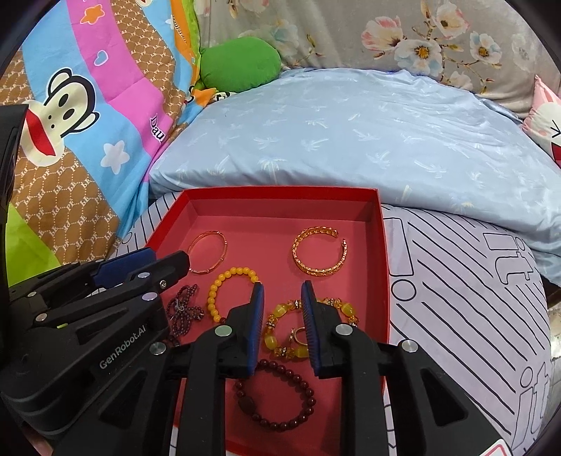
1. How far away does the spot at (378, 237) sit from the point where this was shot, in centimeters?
roughly 18.2 centimeters
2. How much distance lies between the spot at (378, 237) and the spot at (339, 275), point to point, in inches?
roughly 2.1 inches
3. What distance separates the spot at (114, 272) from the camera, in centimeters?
roughly 11.4 centimeters
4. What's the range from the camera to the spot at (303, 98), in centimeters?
roughly 48.5 centimeters
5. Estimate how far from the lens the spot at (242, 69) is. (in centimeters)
roughly 64.3 centimeters
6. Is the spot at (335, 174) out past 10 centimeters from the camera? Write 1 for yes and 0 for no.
1
